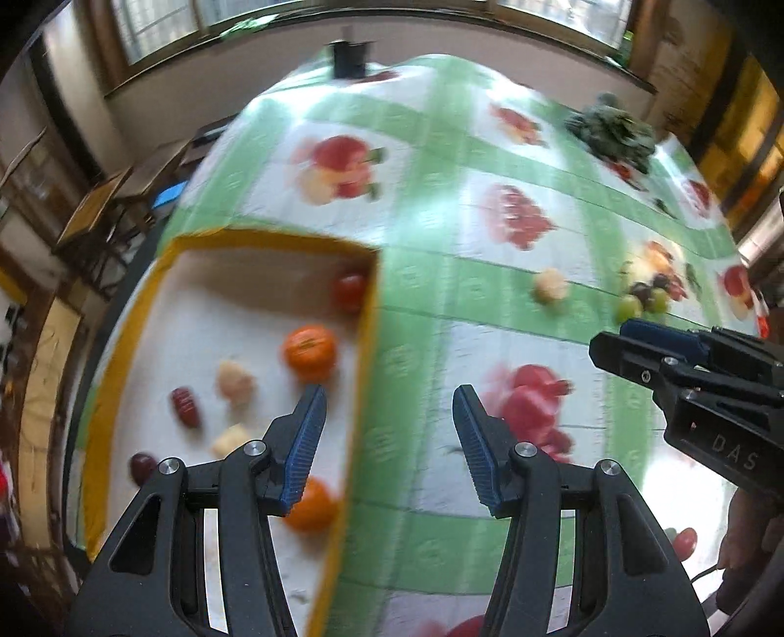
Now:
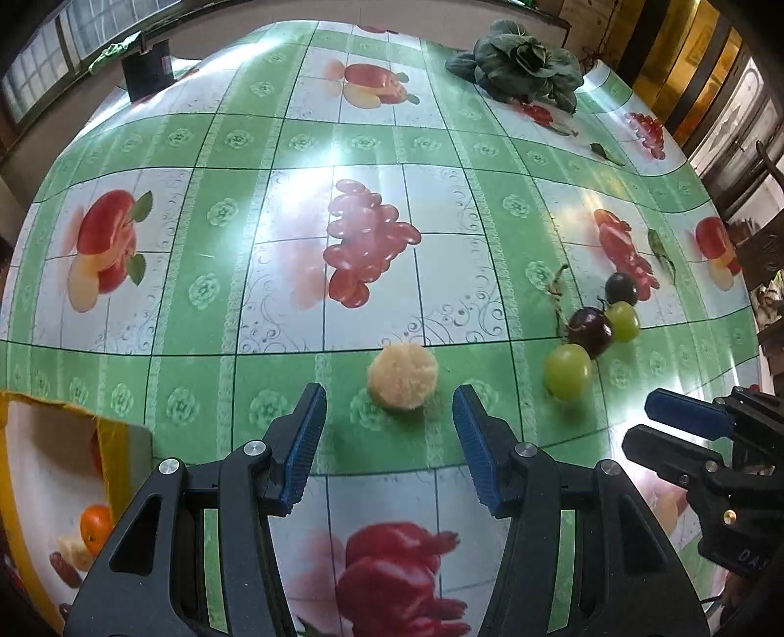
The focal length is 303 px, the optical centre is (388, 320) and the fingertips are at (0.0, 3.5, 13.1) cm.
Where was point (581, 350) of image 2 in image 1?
[635, 298]
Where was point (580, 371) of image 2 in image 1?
[634, 312]
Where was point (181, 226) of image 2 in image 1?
[407, 178]
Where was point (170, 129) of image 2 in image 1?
[390, 113]
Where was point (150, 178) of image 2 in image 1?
[380, 139]
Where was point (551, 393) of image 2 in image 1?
[618, 321]
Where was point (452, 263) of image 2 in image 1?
[570, 245]
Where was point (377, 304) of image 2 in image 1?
[535, 252]
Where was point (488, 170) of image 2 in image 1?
[588, 202]
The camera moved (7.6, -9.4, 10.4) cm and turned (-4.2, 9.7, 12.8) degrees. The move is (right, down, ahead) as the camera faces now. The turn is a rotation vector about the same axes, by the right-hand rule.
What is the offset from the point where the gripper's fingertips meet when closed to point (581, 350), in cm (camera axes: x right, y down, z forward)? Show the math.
Same point in image 1: (635, 298)
Lens distortion: too large to triangulate
Depth by eye: about 12.8 cm
Right of the camera: about 9.6 cm
Down from the camera: about 1.5 cm
Offset = (right, down, depth) - fingertips = (9.6, 1.5, 12.8) - (0.0, 3.5, 13.1) = (9.6, -2.0, -0.3) cm
Would the fingertips close on that exact spot? no
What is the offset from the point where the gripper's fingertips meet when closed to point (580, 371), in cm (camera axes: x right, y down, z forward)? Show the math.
Same point in image 1: (634, 312)
Lens distortion: too large to triangulate
Depth by eye: about 12.4 cm
Right of the camera: about 9.3 cm
Down from the camera: about 2.5 cm
Offset = (right, down, depth) - fingertips = (9.3, 2.5, 12.4) - (0.0, 3.5, 13.1) = (9.3, -1.0, -0.7) cm
Would the fingertips close on that exact spot? no
